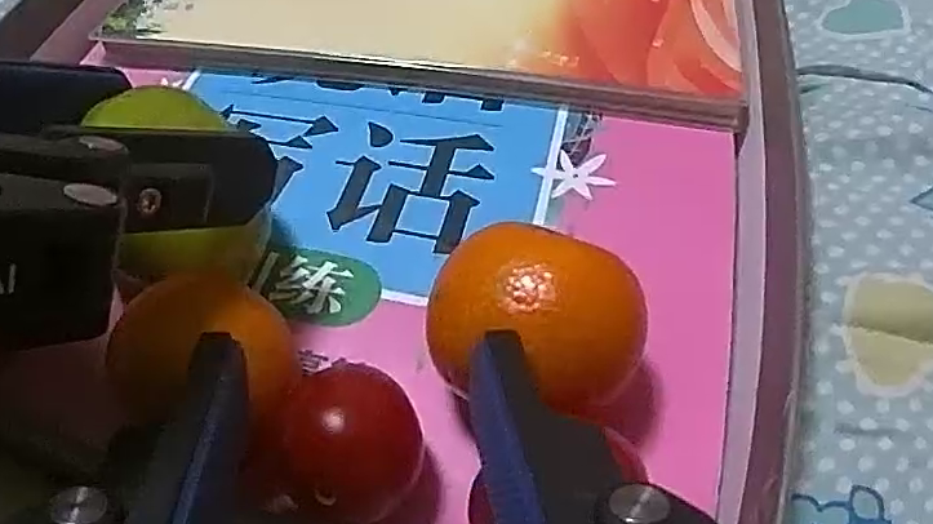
Q1. What's the actual width across the red tomato at <349, 426> in centimetres?
A1. roughly 2.4 centimeters

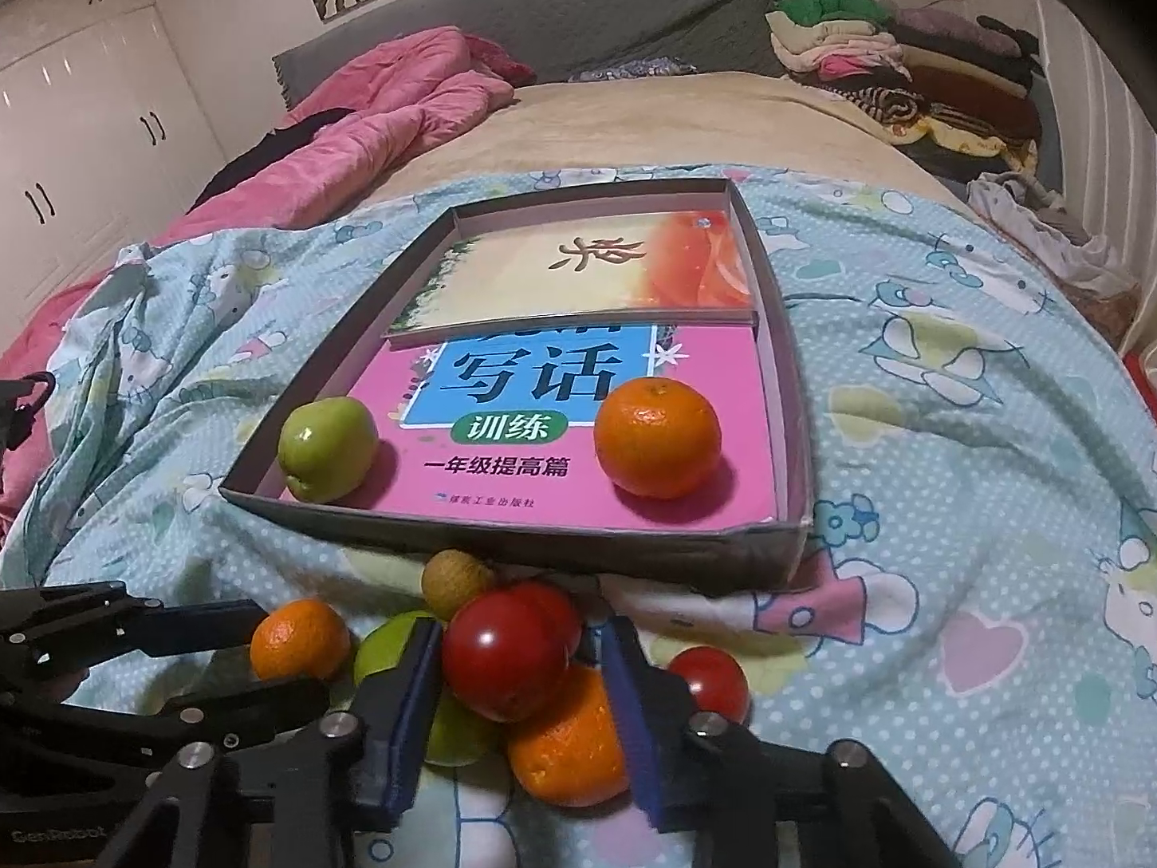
Q2. What's the actual width across the orange at <657, 433> in centimetres?
A2. roughly 4.0 centimeters

